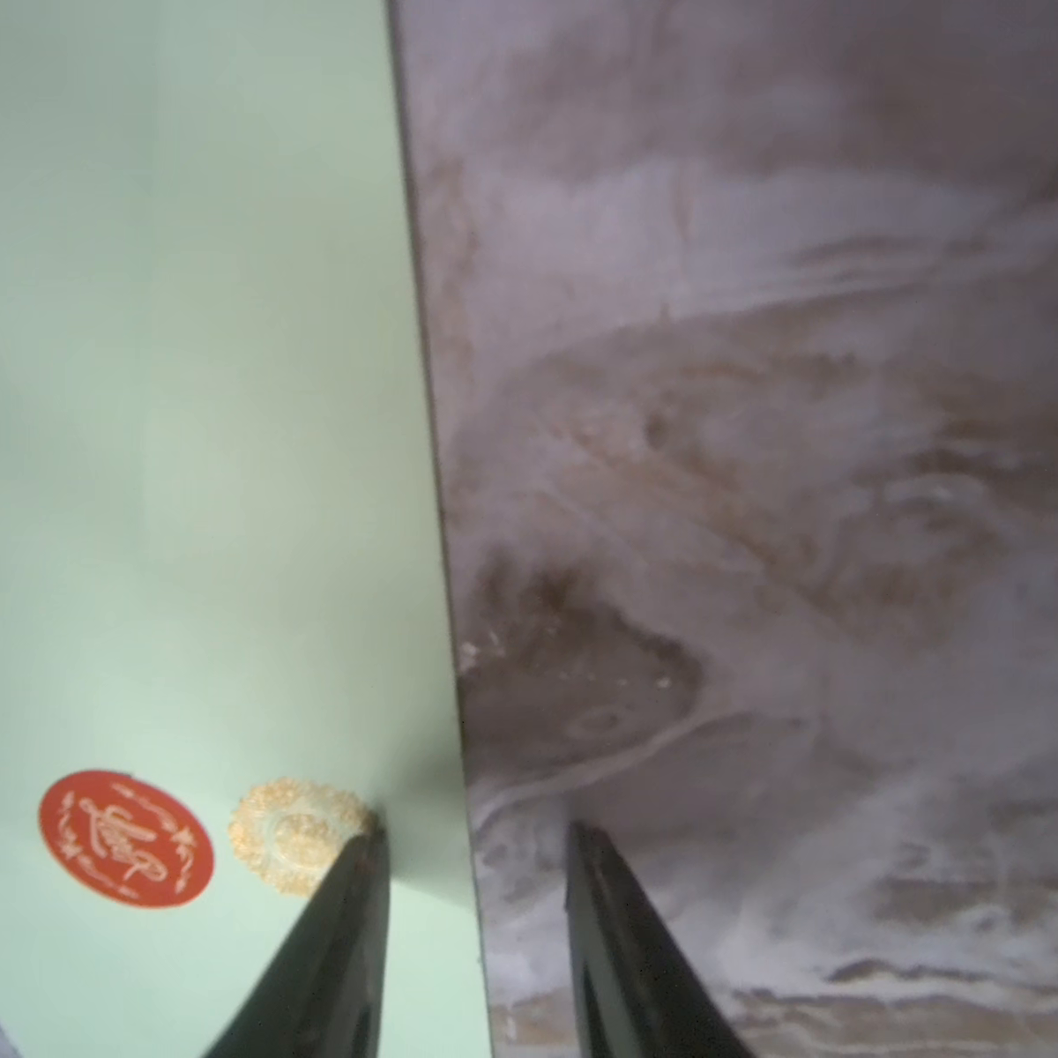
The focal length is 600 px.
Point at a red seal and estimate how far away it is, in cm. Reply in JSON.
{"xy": [122, 835], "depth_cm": 10.3}
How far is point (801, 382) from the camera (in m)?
0.06
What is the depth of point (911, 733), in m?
0.08
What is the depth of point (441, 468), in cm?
7.1
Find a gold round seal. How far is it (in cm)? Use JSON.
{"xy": [299, 821], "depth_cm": 9.7}
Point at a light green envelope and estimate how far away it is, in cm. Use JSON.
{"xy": [40, 443], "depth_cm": 7.5}
